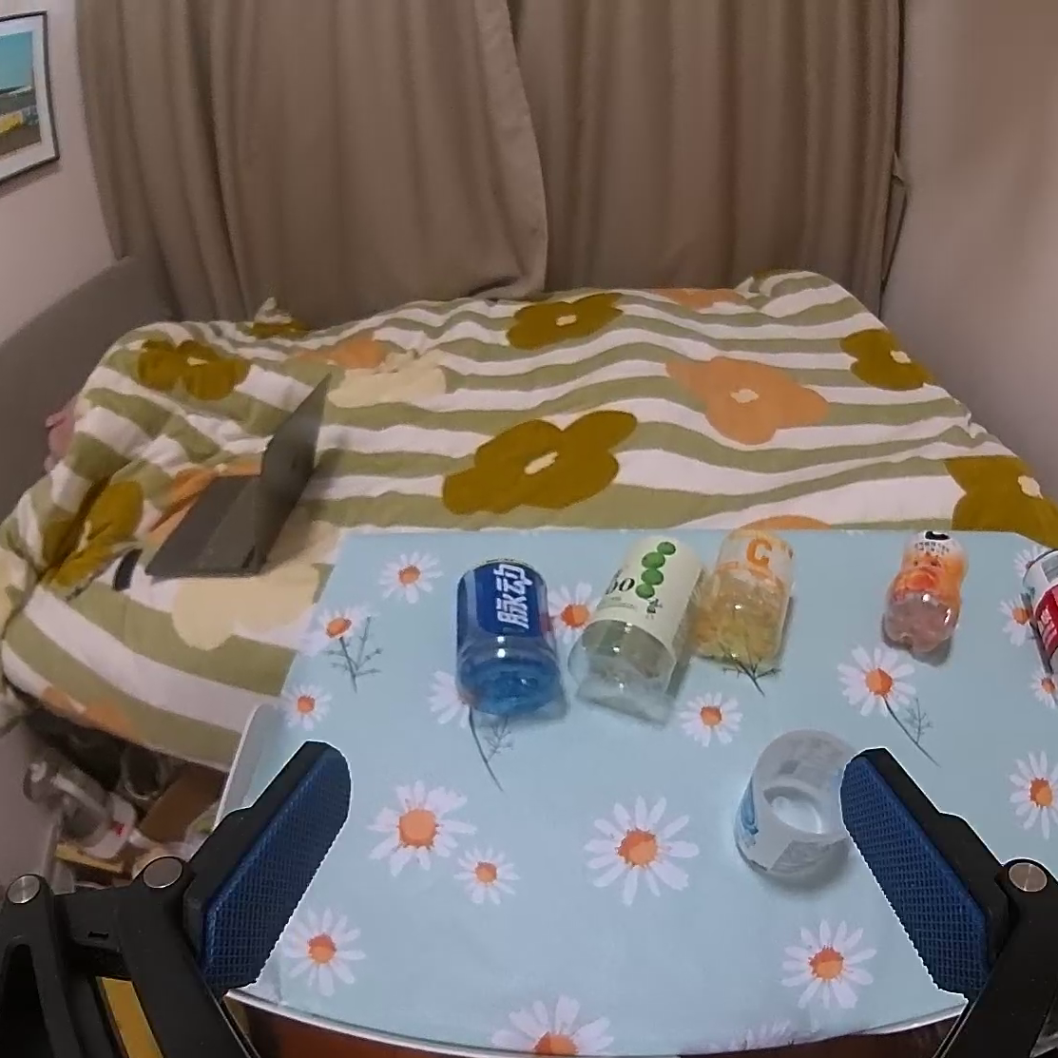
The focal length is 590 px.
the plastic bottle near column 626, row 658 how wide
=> About 6.3 centimeters
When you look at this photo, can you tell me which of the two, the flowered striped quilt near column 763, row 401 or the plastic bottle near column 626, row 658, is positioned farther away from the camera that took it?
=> The flowered striped quilt
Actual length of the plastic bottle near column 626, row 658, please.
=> About 12.0 centimeters
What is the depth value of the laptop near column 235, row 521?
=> About 81.7 centimeters
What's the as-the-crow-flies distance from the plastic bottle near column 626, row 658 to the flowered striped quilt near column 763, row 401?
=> About 79.3 centimeters
